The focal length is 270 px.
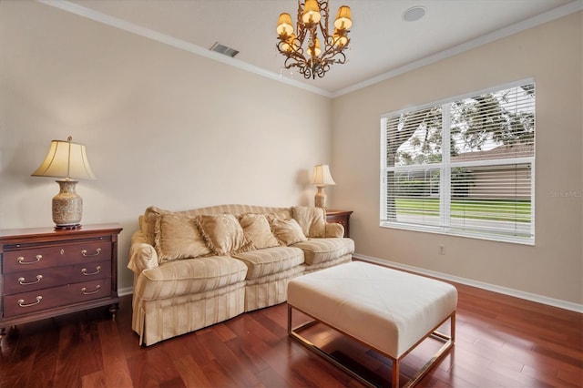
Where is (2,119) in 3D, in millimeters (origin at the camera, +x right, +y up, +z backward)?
(-2428, 623, -2266)

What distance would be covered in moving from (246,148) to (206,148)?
576 mm

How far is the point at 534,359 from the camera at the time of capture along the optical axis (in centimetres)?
181

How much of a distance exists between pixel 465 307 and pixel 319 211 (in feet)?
6.37

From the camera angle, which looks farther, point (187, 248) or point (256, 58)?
point (256, 58)

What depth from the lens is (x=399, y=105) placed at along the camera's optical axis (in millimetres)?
3854

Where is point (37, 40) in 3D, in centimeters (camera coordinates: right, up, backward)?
(-226, 136, -240)

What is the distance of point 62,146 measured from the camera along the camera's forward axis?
7.30ft

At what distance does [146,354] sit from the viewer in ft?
5.98

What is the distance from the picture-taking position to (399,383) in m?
1.56

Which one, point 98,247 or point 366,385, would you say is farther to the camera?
point 98,247

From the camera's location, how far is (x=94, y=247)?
2.24 meters

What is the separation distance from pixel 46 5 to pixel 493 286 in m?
5.25

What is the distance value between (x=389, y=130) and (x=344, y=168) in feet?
3.11

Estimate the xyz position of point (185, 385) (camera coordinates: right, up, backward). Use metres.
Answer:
(-0.61, -1.09, -1.54)

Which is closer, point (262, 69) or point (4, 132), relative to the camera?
point (4, 132)

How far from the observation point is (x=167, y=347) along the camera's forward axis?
1.92 meters

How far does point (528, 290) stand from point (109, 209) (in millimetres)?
4361

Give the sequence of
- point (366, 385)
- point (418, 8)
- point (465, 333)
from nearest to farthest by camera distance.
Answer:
point (366, 385)
point (465, 333)
point (418, 8)

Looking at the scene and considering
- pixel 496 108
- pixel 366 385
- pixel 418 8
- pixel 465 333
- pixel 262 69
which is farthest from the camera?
pixel 262 69

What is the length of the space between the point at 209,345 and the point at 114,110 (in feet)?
7.98

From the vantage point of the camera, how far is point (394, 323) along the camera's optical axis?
56.5 inches

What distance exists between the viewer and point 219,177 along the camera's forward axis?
137 inches
